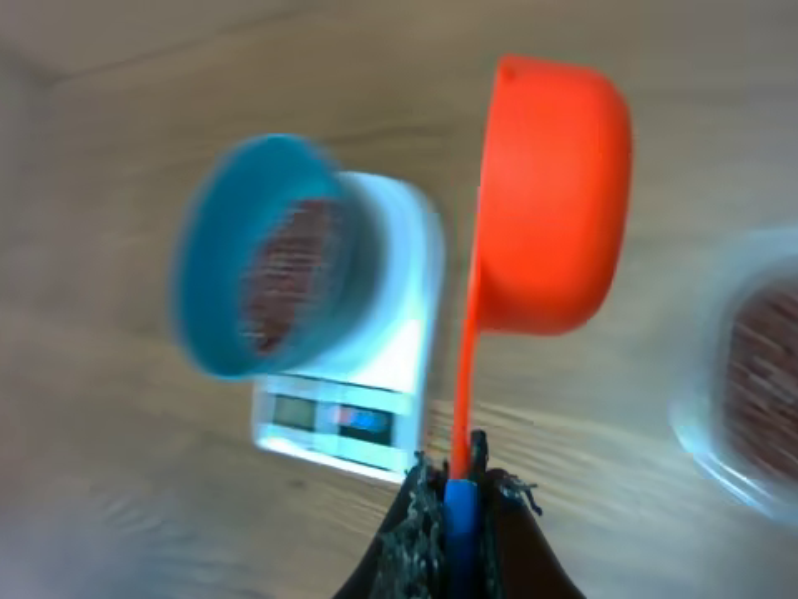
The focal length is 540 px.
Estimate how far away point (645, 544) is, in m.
0.291
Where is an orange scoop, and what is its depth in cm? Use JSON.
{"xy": [556, 172], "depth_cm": 9.9}
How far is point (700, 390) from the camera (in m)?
0.293
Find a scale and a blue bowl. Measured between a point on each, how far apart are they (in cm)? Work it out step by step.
Scale: at (338, 410), depth ≈ 39.5 cm
Blue bowl: at (275, 173), depth ≈ 40.6 cm
Offset across the image ≈ 18.3 cm
Depth offset = 40.6 - 39.5 = 1.1 cm
Straight-line distance = sqrt(offset across the image^2 + depth offset^2) = sqrt(18.3^2 + 1.1^2) = 18.3 cm
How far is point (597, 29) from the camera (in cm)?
37.6
